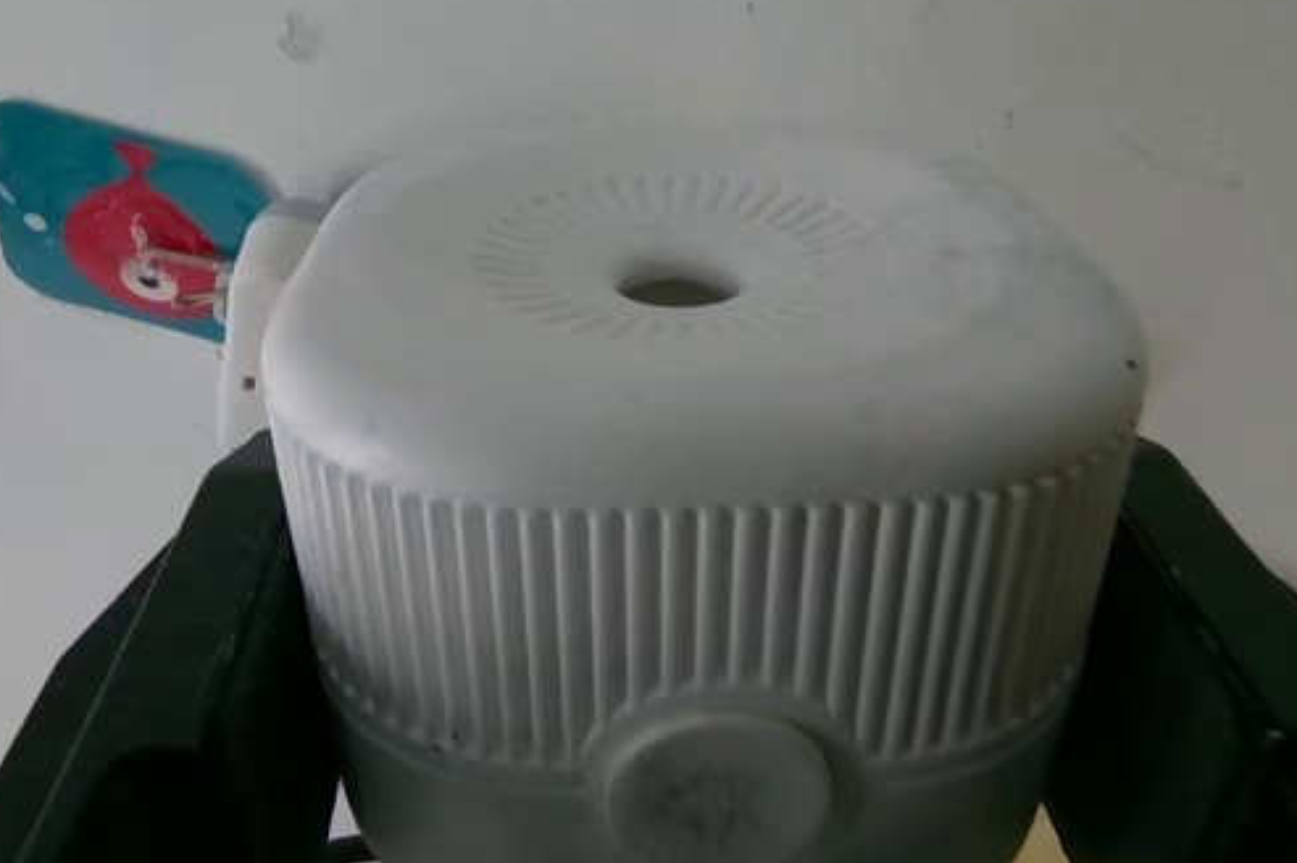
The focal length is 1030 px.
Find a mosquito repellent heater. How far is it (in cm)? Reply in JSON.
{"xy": [690, 401], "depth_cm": 5.8}
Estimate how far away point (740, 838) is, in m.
0.063
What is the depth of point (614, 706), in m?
0.060
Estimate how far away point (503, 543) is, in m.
0.057
